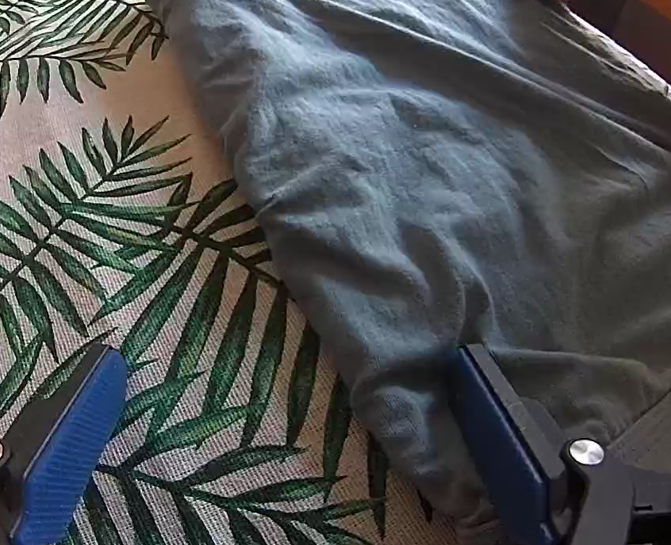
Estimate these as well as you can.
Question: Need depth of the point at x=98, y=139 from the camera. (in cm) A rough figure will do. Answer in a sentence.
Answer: The distance from the camera to the point at x=98, y=139 is 16 centimetres.

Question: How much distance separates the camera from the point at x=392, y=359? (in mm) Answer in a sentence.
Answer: The point at x=392, y=359 lies at roughly 111 millimetres from the camera.

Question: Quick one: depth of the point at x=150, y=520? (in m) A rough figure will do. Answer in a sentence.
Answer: From the lens, the point at x=150, y=520 is about 0.10 metres away.

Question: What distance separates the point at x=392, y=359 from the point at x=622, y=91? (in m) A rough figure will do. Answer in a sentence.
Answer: The point at x=622, y=91 lies at a distance from the point at x=392, y=359 of about 0.18 metres.

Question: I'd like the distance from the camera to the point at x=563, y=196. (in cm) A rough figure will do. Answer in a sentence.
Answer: The distance between the lens and the point at x=563, y=196 is 15 centimetres.

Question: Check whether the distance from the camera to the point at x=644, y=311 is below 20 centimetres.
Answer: Yes.

